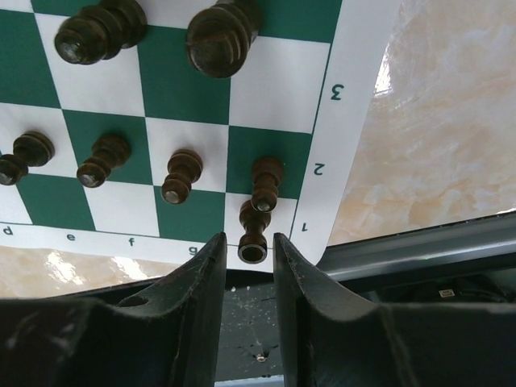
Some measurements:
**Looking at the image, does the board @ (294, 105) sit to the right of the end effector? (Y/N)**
Y

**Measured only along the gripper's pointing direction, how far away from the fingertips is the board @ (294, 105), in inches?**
About 1.3 inches

